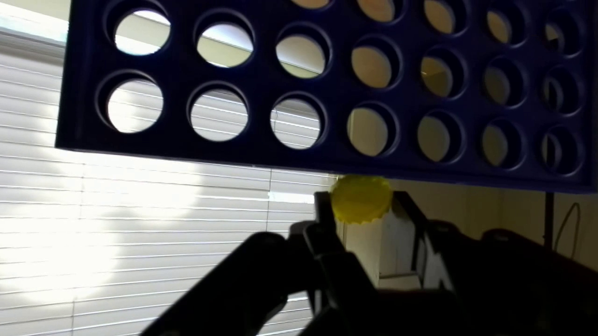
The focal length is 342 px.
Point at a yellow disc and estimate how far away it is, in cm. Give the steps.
Location: (360, 199)
Opposite edges: (361, 175), (361, 223)
Span in the image = 223 - 175 = 48 px
Physical span ≈ 2.3 cm
Distance from the camera = focal length × physical span / span in the image = 342 × 2.3 / 48 = 16.4 cm
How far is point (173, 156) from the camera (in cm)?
14.5
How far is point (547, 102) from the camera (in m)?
0.182
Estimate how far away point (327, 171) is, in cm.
16.1
